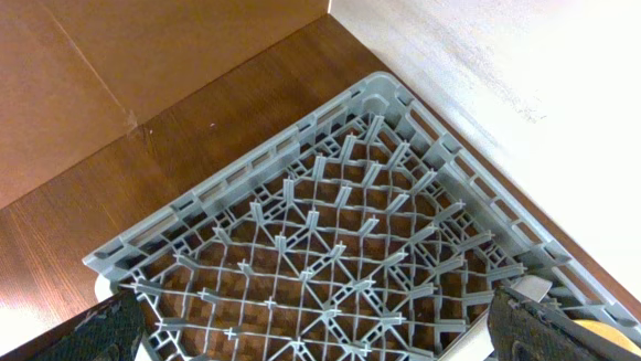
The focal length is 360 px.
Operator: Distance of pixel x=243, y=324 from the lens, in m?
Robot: Around 0.468 metres.
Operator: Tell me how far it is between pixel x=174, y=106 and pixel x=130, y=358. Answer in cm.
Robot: It's about 56.0 centimetres.
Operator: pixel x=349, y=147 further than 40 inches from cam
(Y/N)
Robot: N.
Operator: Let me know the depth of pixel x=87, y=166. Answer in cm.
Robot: Approximately 54.0 centimetres.
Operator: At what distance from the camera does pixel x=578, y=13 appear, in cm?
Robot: 38.2 centimetres from the camera.
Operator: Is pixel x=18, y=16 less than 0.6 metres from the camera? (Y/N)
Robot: Y.
